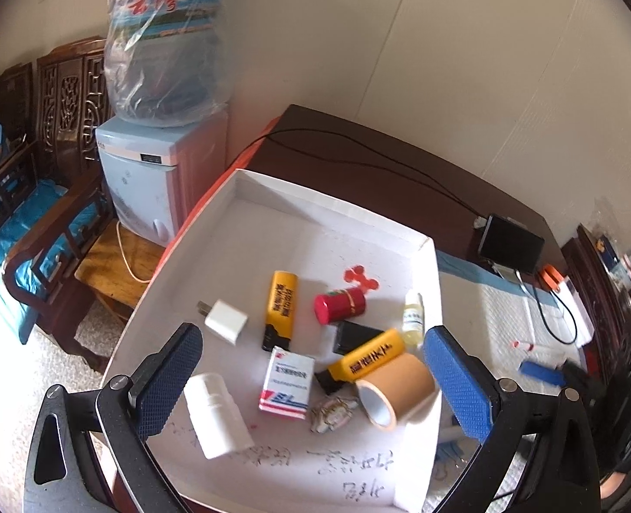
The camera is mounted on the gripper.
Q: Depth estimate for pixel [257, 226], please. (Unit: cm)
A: 29.4 centimeters.
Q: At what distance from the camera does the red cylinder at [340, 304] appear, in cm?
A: 22.8 centimeters.
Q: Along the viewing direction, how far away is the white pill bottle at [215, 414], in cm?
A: 14.3 centimeters.
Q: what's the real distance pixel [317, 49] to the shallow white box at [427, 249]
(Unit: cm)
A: 50.4 centimeters.
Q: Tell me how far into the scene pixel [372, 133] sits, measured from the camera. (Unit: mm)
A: 547 millimeters.
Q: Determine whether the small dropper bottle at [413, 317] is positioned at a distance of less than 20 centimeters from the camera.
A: No.
